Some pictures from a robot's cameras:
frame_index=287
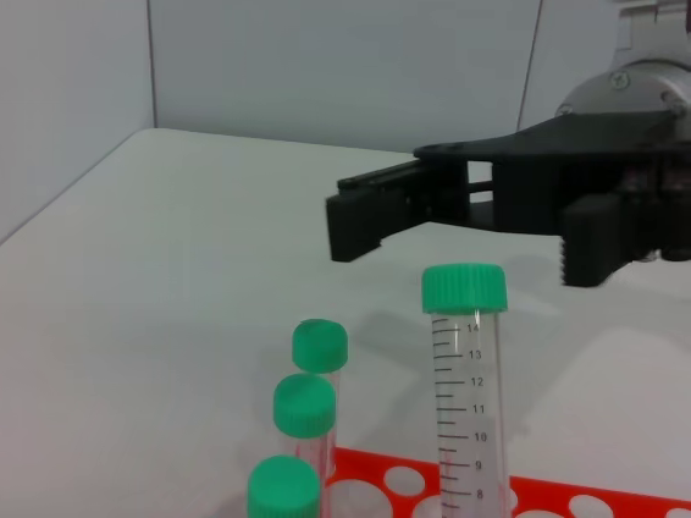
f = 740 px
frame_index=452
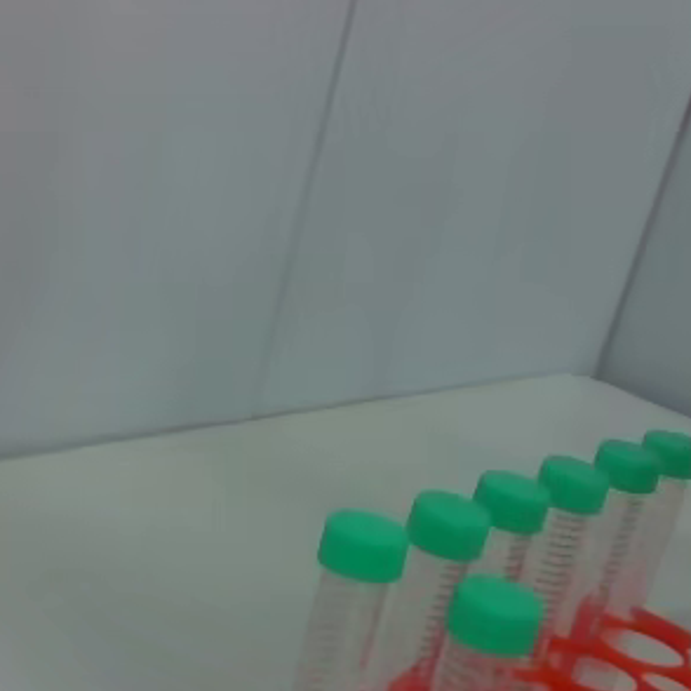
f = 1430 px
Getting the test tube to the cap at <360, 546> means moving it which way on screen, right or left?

left

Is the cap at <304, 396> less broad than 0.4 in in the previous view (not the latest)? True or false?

false

